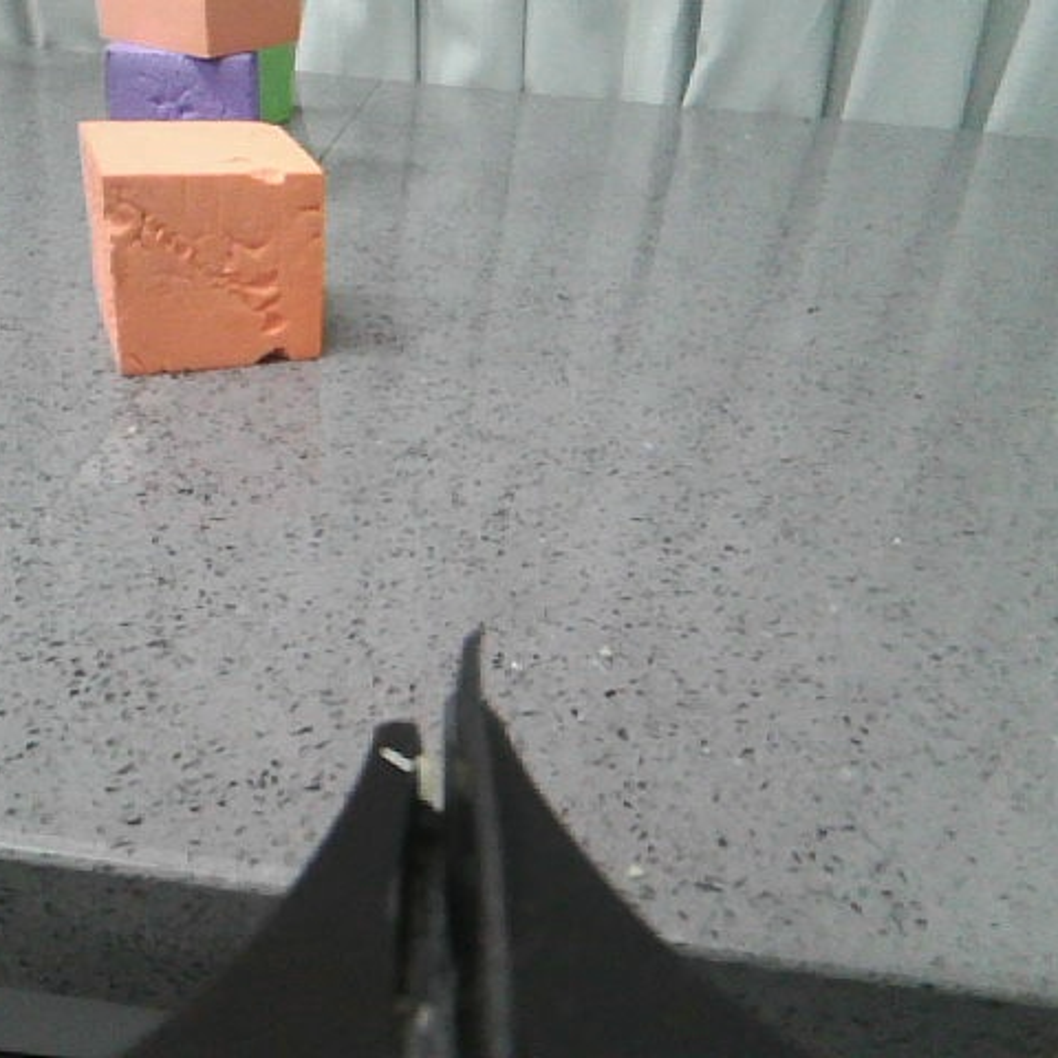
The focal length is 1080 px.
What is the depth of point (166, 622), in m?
0.231
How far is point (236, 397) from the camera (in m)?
0.319
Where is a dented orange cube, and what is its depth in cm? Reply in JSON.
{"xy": [203, 208], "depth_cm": 30.8}
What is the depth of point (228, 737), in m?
0.204
